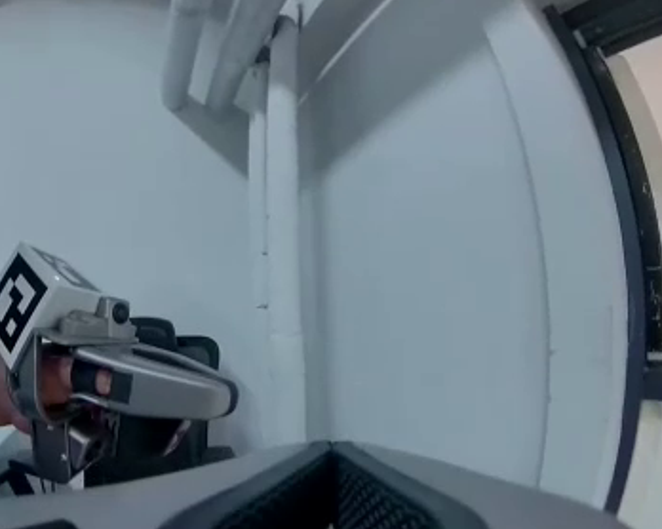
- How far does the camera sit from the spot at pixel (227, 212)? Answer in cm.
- The camera is 120.4 centimetres from the spot at pixel (227, 212).
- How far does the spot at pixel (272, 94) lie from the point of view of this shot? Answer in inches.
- Roughly 31.5 inches from the viewpoint.
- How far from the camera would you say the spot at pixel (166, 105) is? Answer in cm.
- Approximately 110.0 centimetres.
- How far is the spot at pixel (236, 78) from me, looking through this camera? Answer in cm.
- Estimated at 101.6 centimetres.
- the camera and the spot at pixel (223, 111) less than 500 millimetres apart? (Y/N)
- N.
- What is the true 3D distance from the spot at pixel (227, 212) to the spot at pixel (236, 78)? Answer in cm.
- I get 54.0 centimetres.
